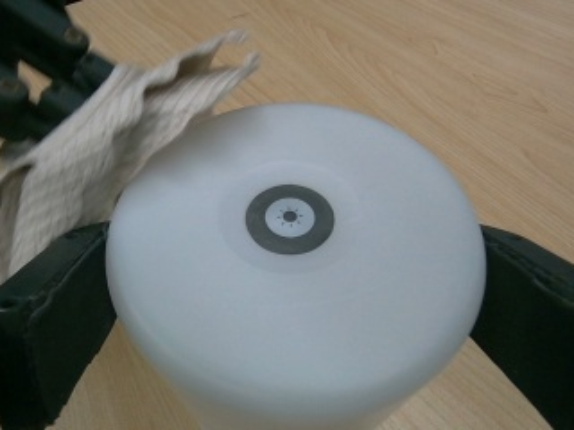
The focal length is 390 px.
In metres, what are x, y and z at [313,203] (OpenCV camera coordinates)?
(0.005, -0.002, 0.078)

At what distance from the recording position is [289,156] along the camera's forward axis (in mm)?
85

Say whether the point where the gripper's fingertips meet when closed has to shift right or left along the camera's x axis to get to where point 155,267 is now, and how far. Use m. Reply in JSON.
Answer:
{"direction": "left", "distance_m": 0.022}

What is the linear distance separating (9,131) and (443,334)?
0.119 meters

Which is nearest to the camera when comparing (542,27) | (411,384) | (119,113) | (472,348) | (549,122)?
(411,384)

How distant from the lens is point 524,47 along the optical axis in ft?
1.152

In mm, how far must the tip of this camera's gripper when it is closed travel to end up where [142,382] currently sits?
116

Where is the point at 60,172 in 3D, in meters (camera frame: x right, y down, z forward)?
(-0.059, -0.011, 0.096)

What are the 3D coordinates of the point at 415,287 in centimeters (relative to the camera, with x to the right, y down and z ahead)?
(2.2, 1.3, 7.0)

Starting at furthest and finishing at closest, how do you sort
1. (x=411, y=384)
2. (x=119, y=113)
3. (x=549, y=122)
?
1. (x=549, y=122)
2. (x=119, y=113)
3. (x=411, y=384)

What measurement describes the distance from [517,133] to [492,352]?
0.246 meters

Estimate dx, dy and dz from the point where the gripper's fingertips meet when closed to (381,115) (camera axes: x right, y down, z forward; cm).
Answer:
(7.0, -8.0, 18.2)

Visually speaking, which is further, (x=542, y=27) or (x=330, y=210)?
(x=542, y=27)

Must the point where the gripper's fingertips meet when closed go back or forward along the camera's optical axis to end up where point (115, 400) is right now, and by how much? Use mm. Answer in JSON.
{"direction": "forward", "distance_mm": 58}

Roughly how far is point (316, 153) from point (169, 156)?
0.032 m

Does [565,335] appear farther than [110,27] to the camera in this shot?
No

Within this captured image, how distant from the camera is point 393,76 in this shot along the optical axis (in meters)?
0.325

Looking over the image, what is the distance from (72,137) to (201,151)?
0.043 metres

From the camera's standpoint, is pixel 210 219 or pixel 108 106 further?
pixel 108 106

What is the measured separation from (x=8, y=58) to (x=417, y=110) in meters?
0.260

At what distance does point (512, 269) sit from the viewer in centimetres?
7.7

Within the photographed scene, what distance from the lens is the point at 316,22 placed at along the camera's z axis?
38.1cm

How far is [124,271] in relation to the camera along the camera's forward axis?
69mm

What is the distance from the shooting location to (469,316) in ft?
0.229

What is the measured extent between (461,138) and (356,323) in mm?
251

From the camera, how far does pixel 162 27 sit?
14.86 inches

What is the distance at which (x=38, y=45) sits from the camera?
0.381 feet
